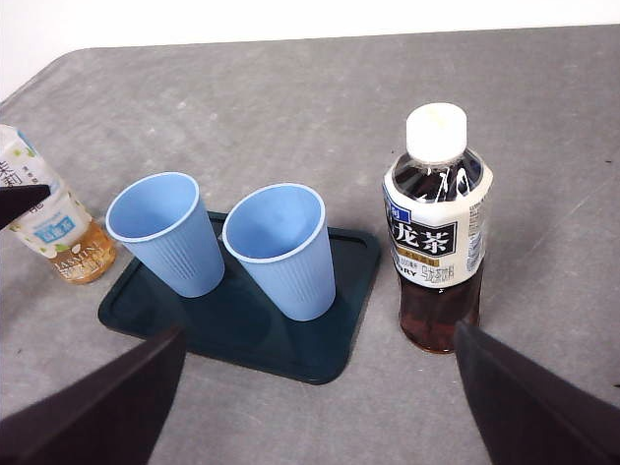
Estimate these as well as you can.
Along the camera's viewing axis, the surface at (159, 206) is 42.5 cm out.
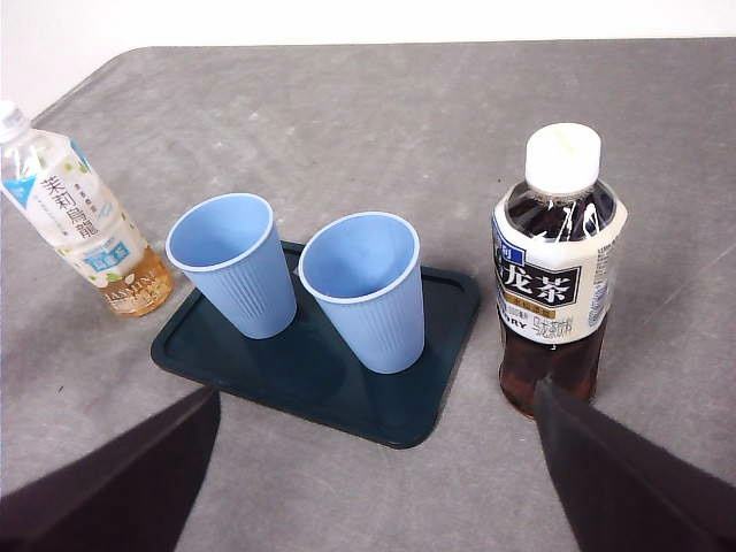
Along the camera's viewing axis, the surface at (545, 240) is 23.5 cm out.
